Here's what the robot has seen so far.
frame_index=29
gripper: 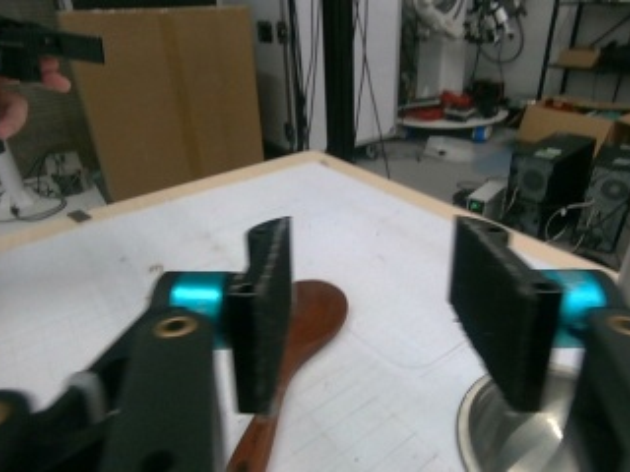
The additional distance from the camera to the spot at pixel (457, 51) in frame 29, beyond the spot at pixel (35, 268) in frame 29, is 259.5 cm.
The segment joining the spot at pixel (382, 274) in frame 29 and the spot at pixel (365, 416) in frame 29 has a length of 17.8 cm.
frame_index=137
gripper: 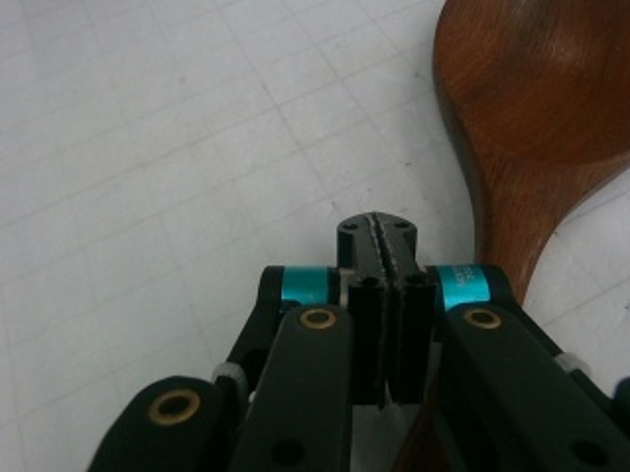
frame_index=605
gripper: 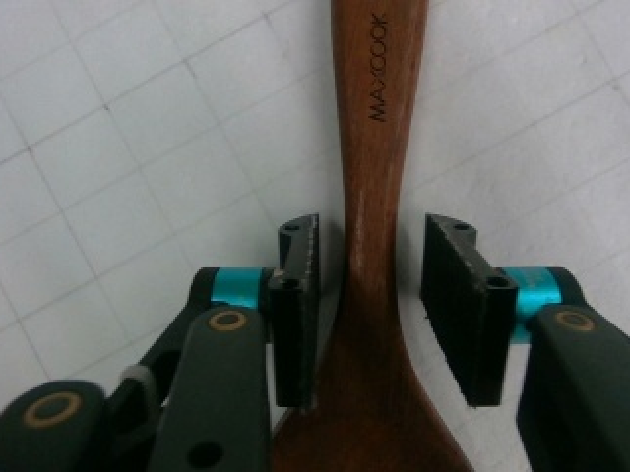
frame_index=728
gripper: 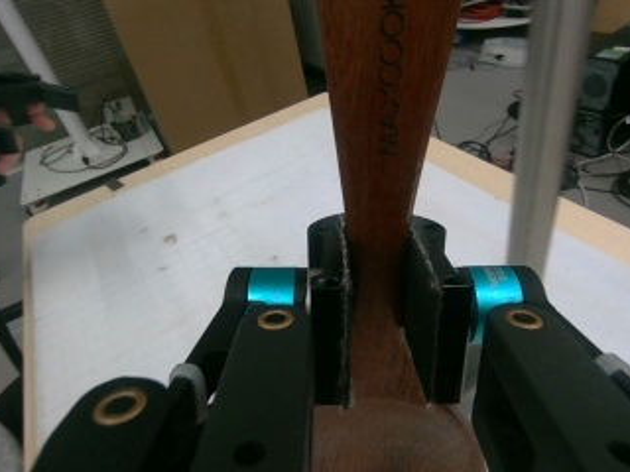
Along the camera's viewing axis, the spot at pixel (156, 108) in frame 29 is 187.8 cm out.
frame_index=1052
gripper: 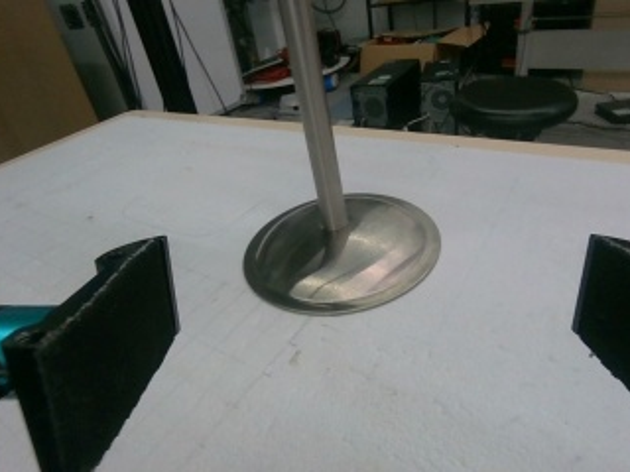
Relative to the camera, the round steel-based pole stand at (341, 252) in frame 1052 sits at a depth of 30.8 cm.
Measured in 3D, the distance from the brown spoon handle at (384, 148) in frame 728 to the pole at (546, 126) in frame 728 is 11.0 cm.
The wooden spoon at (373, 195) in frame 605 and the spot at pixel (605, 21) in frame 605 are 8.1 cm apart.
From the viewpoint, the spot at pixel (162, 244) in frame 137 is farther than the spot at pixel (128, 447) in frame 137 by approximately 7.4 cm.
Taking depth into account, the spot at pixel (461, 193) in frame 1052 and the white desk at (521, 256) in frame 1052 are 9.2 cm apart.
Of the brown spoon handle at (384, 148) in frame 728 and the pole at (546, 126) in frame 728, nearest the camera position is the brown spoon handle.
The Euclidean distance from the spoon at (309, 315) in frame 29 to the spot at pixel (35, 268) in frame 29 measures 34.3 cm.
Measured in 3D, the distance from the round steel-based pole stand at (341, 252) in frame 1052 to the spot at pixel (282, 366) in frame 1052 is 9.9 cm.
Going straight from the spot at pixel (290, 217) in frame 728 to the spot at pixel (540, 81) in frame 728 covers 40.5 cm.
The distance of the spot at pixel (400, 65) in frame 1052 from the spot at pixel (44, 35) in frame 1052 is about 149.8 cm.
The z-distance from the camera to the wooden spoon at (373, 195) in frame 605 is 8.7 cm.
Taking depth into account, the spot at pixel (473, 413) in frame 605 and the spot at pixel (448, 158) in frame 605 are 6.6 cm apart.
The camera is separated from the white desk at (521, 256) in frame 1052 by 28.2 cm.
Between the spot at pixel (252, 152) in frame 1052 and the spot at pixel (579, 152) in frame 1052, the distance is 34.5 cm.
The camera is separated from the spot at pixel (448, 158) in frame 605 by 10.9 cm.
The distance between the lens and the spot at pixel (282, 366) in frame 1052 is 24.1 cm.
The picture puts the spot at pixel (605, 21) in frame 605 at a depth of 10.7 cm.
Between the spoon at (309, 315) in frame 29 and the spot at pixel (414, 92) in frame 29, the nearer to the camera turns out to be the spoon at (309, 315) in frame 29.
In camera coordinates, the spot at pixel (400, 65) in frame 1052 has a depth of 188.9 cm.
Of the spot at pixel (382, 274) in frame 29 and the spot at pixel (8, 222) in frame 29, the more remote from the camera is the spot at pixel (8, 222) in frame 29.
